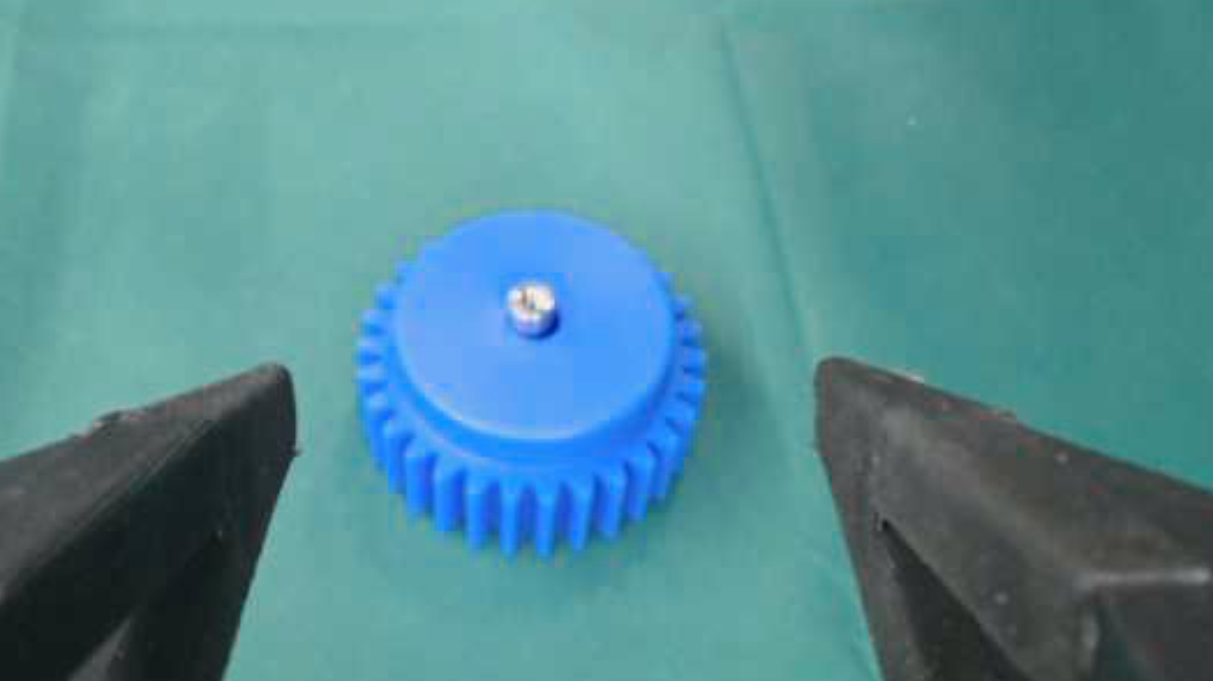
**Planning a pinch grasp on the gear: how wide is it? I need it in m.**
0.091m

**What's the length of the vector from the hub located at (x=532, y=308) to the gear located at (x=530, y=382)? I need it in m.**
0.020m

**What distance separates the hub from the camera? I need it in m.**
0.386m

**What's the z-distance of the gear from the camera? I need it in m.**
0.378m

